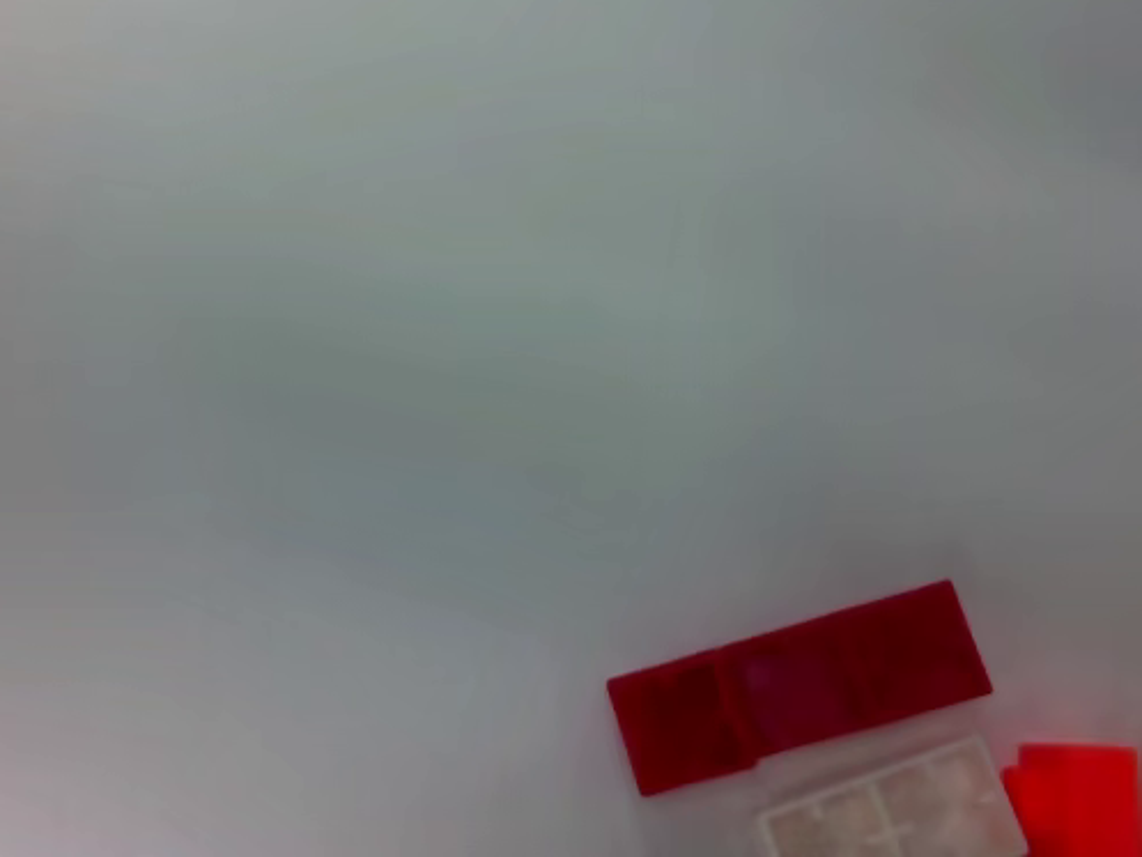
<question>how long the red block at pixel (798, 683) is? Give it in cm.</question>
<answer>5.0 centimeters</answer>
